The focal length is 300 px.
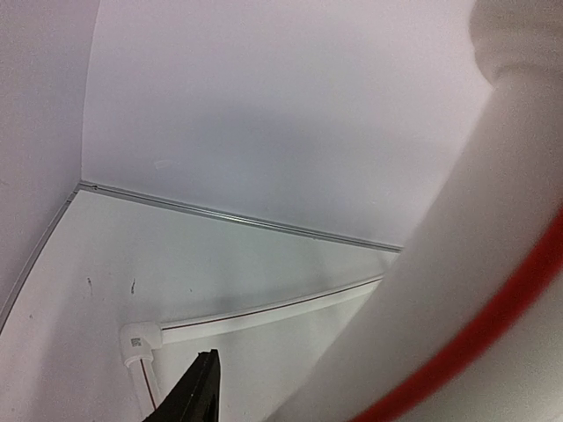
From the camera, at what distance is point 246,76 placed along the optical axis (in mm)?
454

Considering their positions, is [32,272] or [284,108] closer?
[32,272]

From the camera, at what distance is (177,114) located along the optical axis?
0.476 metres

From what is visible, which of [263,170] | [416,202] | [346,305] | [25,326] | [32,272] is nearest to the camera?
[25,326]

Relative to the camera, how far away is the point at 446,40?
43.2 cm

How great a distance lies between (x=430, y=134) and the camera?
0.535m

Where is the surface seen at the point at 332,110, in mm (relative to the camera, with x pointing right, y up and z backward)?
(101, 166, -498)

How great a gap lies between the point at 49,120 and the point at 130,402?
385mm

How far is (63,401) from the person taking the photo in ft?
0.721

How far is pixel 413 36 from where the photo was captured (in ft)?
1.409

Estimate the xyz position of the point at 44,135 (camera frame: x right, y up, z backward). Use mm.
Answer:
(-326, 99, -332)

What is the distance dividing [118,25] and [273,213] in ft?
1.507

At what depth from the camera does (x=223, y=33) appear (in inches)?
16.15

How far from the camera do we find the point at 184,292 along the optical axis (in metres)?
0.403

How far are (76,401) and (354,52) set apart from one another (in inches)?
24.55

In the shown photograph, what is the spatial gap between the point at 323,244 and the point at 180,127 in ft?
1.176

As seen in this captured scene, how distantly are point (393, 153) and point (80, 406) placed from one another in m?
0.640

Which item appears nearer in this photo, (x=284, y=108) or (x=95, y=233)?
(x=95, y=233)

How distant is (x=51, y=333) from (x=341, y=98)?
1.842 ft

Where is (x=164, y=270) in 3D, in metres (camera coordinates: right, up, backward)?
(-0.165, -0.097, -0.422)

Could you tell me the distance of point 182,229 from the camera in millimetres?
505

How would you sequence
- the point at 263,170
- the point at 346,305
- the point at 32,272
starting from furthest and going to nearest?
the point at 263,170
the point at 346,305
the point at 32,272

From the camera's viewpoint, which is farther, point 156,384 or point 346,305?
point 346,305
